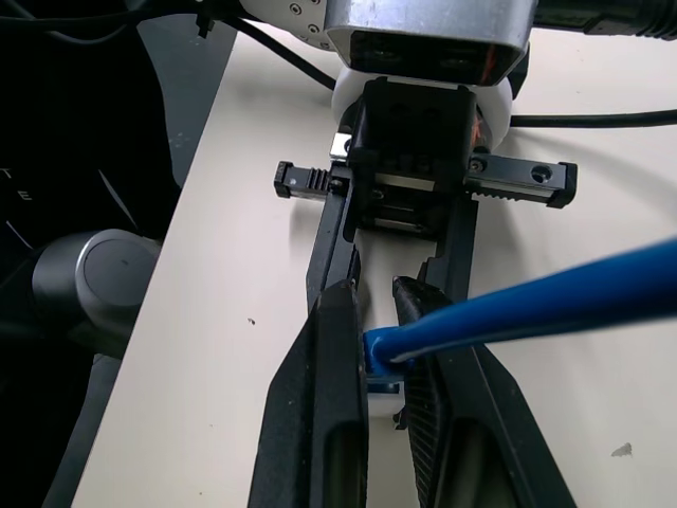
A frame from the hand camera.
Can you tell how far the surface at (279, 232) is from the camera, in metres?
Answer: About 0.187 metres.
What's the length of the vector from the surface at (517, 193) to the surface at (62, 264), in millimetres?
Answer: About 300 millimetres.
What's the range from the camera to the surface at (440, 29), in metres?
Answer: About 0.077 metres.
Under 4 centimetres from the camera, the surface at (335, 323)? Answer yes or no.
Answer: No.
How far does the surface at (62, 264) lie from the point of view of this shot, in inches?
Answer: About 11.6 inches.
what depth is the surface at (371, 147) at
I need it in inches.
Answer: About 5.2 inches.
